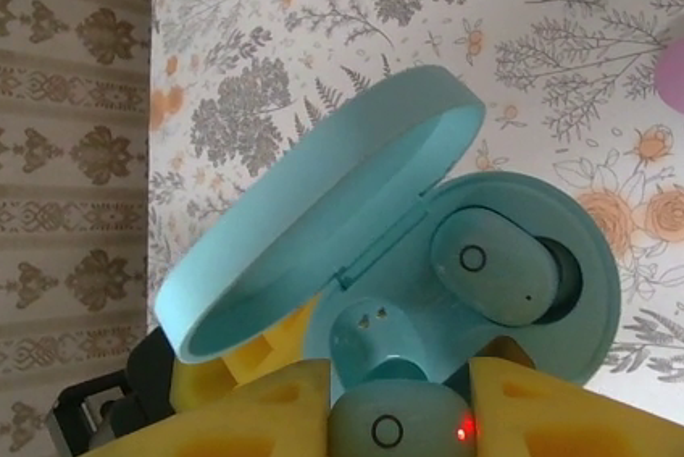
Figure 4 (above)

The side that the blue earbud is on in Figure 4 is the right.
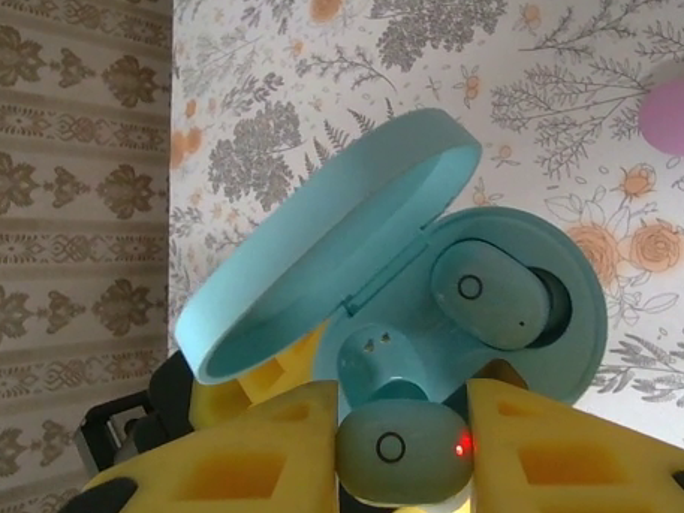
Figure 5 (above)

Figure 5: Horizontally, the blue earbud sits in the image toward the right.
